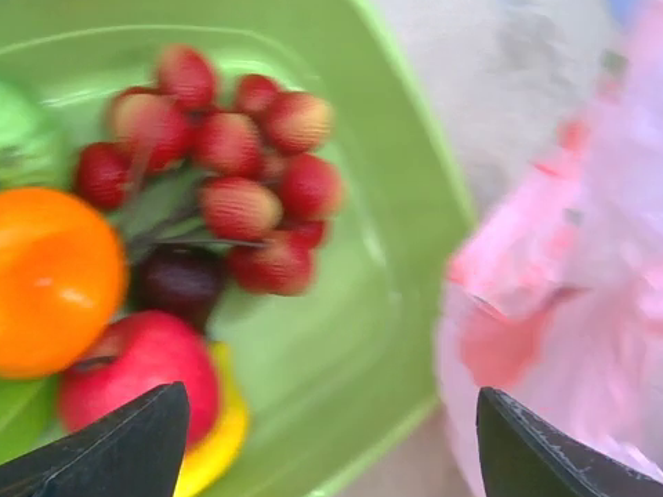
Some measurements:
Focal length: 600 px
- If this photo were rotated 90 degrees clockwise, would the orange fruit seen at <21, 282> be above or below the red fruit seen at <236, 200>?
Options: below | above
- above
- In pixel coordinates, is x of the orange fruit seen at <21, 282> minus x of the red fruit seen at <236, 200> positive or negative?
Options: negative | positive
- negative
- If a level laser beam moves upward across the image from its bottom, which of the orange fruit seen at <21, 282> or the red fruit seen at <236, 200> does it cross first?
Options: the red fruit | the orange fruit
- the orange fruit
